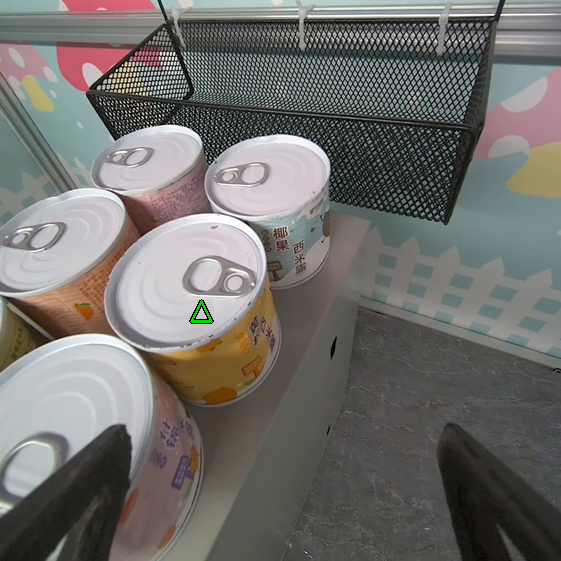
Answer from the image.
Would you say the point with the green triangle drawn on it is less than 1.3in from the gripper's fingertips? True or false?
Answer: False.
